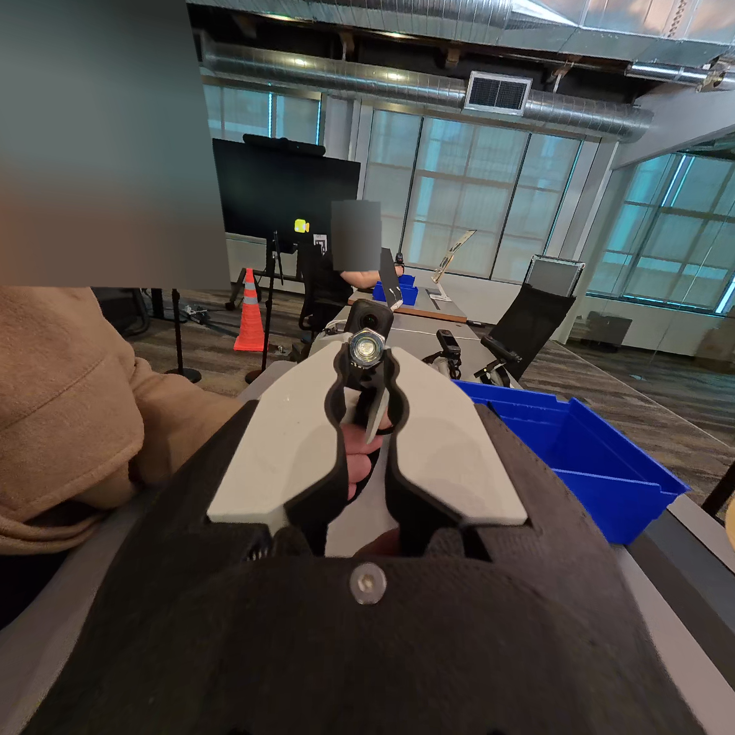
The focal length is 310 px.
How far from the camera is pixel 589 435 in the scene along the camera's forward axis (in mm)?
468

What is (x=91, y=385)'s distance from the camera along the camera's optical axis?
0.234 m

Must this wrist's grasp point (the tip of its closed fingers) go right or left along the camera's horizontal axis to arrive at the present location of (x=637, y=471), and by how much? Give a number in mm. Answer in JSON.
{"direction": "right", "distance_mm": 337}

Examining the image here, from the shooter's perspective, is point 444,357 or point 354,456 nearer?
point 354,456

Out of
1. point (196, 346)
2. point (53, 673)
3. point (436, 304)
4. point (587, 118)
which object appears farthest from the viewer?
point (587, 118)

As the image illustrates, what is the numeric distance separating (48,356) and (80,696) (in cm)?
25.4

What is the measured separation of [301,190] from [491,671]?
4170 mm

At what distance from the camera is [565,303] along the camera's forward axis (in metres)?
1.097

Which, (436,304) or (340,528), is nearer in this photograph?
(340,528)

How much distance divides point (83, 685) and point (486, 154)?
18.564 feet

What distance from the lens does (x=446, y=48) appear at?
3429 mm

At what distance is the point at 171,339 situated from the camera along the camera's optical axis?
280.1 cm

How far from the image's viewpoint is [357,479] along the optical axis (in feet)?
0.779

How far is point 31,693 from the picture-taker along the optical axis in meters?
0.195

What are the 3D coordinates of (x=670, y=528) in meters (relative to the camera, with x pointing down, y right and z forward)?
(0.215, 0.406, 0.414)

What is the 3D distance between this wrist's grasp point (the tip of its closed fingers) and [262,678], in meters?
0.116

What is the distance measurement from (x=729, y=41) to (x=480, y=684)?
4.249 metres

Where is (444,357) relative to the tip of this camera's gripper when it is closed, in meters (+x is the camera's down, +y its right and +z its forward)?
(-0.023, 0.228, 0.773)

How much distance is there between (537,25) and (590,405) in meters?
3.061

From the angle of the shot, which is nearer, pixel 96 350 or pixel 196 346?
pixel 96 350

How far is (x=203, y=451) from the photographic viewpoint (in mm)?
78

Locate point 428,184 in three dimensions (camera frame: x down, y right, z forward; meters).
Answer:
(-2.746, 0.911, 4.632)

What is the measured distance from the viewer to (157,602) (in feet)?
0.167

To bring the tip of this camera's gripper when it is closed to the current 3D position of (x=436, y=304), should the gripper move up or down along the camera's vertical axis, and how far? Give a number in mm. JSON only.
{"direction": "up", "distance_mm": 438}

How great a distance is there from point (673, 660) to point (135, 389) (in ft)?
1.890

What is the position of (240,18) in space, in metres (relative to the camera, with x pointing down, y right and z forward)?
(-3.802, -1.381, 3.356)

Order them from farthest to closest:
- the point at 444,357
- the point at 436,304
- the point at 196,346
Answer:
the point at 196,346 → the point at 436,304 → the point at 444,357
